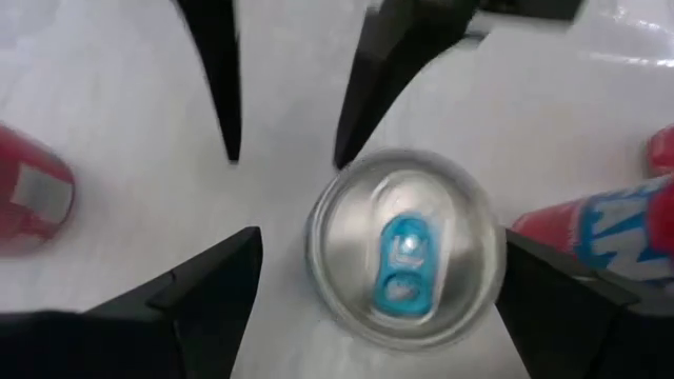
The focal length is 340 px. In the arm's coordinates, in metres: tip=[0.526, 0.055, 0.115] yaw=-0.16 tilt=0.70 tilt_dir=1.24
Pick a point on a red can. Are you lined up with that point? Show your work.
Red can: pixel (36, 175)
Where the gripper would land, going straight down: (367, 247)
Offset right in the image ≈ -0.145 m
Offset up in the image ≈ 0.040 m
Image right, in the arm's axes = (cos(yaw), sin(yaw)) = (cos(-0.16), sin(-0.16)) = (0.987, -0.159)
Image up, in the arm's axes = (-sin(yaw), cos(yaw)) = (0.159, 0.987)
Move = offset right * image right + offset up * image up = -0.145 * (0.987, -0.159) + 0.040 * (0.159, 0.987) = (-0.137, 0.063) m
Target = tip + move = (0.526, 0.055) + (-0.137, 0.063) = (0.389, 0.118) m
Length of the move = sqrt((-0.137)^2 + 0.063^2) = 0.151 m
Lined up (within 0.02 m)? 0.151 >= 0.02, so no
